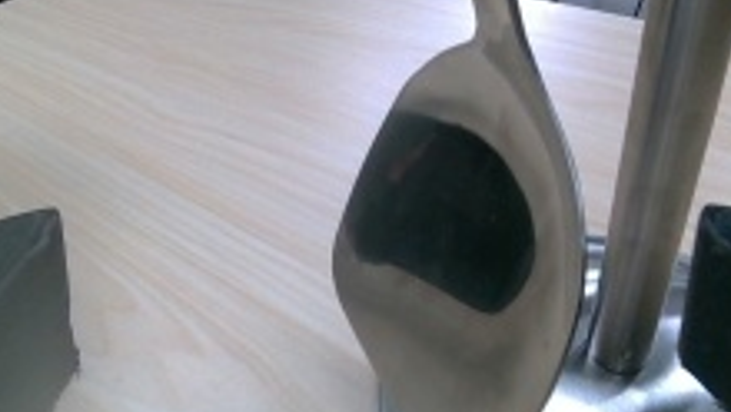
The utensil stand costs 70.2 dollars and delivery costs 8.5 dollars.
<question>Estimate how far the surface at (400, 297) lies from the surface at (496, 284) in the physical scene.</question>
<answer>40 mm</answer>
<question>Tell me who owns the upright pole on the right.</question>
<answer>I can't tell from the photo who owns the pole.</answer>
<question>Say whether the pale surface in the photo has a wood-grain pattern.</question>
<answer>Yes, it does.</answer>
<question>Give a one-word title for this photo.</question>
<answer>Metalware</answer>
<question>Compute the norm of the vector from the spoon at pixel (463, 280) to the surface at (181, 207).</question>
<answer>200 mm</answer>
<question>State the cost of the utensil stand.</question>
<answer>The utensil stand costs 70.2 dollars.</answer>
